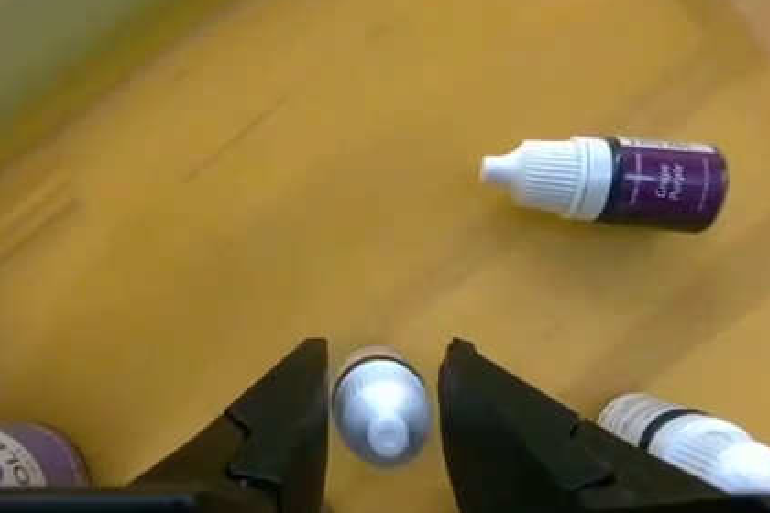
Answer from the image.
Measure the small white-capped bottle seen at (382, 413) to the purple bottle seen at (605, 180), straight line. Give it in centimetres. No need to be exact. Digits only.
7
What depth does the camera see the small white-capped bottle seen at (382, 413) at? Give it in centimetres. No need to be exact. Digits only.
10
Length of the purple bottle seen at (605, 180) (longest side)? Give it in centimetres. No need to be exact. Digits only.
5
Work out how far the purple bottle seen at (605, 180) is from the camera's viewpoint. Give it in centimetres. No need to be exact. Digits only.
12
